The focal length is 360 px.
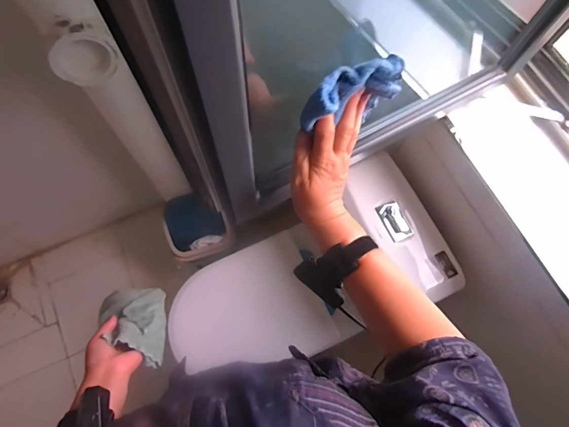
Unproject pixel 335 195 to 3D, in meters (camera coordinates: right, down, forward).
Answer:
(0.060, -0.021, 0.425)

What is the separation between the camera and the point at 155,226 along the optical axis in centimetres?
147.3

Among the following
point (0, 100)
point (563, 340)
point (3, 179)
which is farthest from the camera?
point (3, 179)

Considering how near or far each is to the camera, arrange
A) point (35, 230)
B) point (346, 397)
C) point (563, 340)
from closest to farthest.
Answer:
point (346, 397) → point (563, 340) → point (35, 230)

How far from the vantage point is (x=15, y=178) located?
3.791 ft

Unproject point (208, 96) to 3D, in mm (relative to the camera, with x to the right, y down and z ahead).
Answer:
(-53, -82, 252)

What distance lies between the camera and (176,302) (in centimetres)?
101.1

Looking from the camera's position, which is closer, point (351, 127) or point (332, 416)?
point (332, 416)

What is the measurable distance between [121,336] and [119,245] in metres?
1.05

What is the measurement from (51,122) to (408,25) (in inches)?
40.55

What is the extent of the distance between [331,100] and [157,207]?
1272 mm

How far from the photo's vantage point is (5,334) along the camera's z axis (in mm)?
1411

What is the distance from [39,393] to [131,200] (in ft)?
2.79

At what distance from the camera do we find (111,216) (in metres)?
1.48

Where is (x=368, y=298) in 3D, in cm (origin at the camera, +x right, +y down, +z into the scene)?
(9.2, 9.4, 39.3)

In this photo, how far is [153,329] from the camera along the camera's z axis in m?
0.59

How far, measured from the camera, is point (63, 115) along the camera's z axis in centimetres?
107.4

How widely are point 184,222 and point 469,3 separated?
95.0cm

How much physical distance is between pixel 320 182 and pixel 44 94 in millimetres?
980

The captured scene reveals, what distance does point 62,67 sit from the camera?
1.957ft

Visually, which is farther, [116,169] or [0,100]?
[116,169]

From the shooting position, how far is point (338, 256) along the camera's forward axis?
448 mm

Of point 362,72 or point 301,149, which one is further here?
point 301,149
